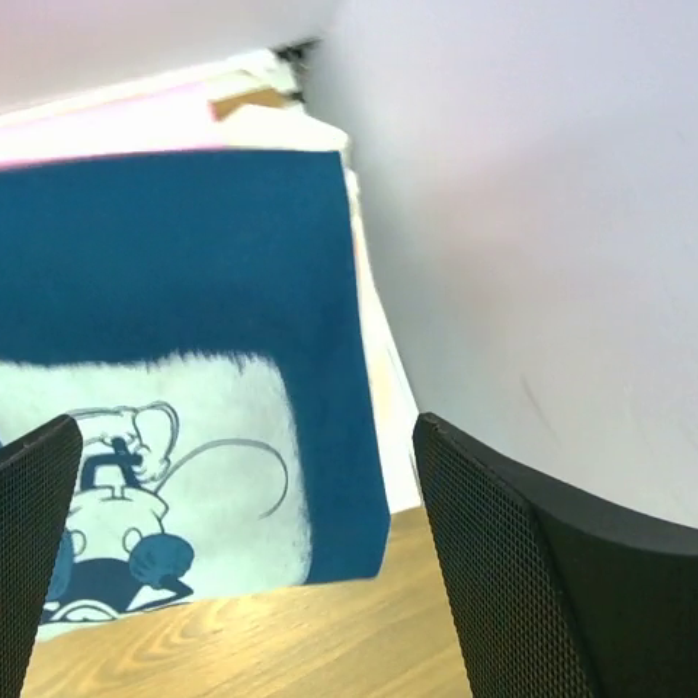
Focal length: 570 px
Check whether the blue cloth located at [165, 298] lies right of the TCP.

No

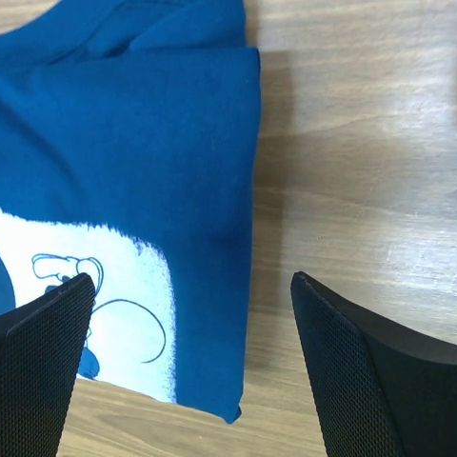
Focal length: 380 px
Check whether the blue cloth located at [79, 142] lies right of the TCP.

No

